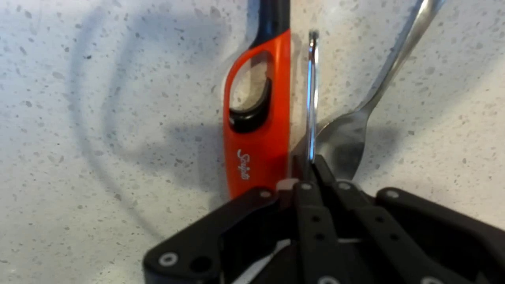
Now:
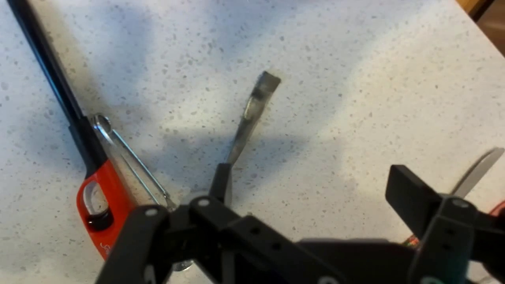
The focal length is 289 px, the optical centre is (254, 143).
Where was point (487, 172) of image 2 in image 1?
out of view
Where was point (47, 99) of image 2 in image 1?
out of view
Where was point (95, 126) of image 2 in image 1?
out of view
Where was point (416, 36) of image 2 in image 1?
out of view
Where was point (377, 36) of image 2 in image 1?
out of view
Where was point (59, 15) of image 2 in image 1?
out of view
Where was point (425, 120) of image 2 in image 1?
out of view
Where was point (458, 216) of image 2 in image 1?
on the gripper
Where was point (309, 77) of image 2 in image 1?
out of view
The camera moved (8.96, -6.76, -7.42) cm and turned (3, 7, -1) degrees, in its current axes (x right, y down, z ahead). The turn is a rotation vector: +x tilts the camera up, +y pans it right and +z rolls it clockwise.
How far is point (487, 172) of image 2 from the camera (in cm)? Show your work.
Match in image 1: out of view, so can't triangulate
Depth by eye ≈ 33.9 cm
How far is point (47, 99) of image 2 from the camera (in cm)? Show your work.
Match in image 1: out of view, so can't triangulate
Depth by eye ≈ 20.8 cm
